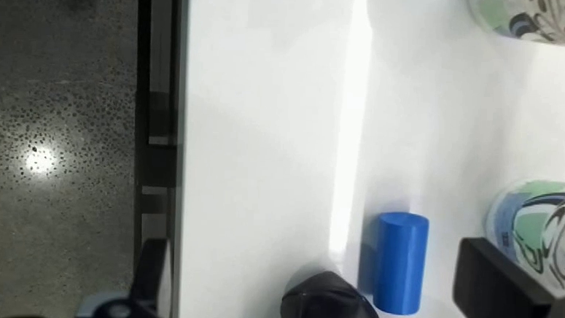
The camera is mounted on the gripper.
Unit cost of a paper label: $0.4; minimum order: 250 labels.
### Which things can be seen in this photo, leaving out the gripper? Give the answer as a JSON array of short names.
["white tabletop", "blue cylinder", "crumpled black object", "two patterned round containers", "speckled grey floor"]

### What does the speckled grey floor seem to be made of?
Polished concrete

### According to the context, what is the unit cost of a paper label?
$0.4

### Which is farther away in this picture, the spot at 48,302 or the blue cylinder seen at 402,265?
The more distant is the spot at 48,302.

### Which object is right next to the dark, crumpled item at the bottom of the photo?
A blue cylinder is right next to it.

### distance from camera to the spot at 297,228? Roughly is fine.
I'd say 355mm.

